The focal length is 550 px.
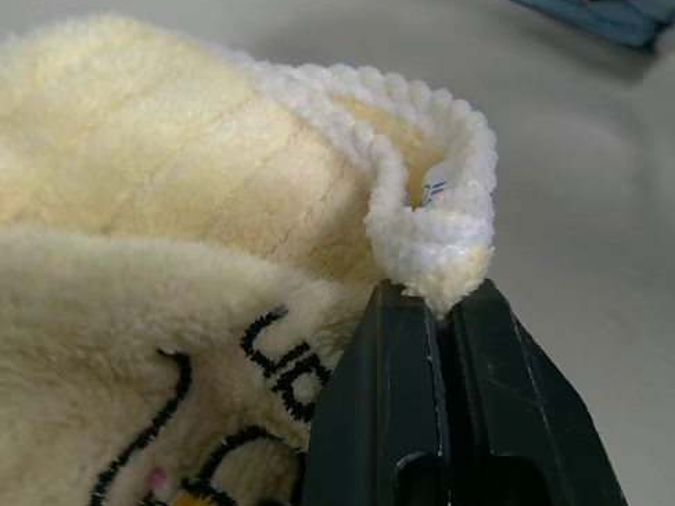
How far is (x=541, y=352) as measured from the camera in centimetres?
7.1

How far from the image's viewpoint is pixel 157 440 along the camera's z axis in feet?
0.28

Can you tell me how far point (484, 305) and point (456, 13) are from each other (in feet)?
0.80

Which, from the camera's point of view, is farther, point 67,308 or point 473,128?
point 473,128

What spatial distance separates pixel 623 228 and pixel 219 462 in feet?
0.54

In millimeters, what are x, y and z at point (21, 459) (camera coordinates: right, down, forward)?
(-44, 29, 79)

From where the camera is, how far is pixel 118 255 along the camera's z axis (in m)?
0.09

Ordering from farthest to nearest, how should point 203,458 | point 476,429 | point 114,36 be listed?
point 114,36 → point 203,458 → point 476,429

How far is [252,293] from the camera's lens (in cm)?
9.2

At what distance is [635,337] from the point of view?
0.525 feet

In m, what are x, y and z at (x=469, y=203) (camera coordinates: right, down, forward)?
(0.020, -0.008, 0.082)

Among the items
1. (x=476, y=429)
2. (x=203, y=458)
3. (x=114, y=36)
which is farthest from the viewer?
(x=114, y=36)

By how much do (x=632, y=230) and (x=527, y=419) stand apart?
154 mm

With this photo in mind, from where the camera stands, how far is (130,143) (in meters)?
0.10

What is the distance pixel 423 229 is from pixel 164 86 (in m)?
0.06

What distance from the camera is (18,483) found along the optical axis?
3.08 inches

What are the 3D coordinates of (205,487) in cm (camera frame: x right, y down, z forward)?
(-2.0, 3.5, 8.5)

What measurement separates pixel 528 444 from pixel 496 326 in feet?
0.06

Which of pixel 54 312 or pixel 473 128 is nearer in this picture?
pixel 54 312

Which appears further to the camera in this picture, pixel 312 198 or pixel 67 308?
pixel 312 198

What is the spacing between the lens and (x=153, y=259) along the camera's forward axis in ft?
0.29

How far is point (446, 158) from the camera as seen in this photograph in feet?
0.34

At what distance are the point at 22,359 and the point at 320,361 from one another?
4.3 cm
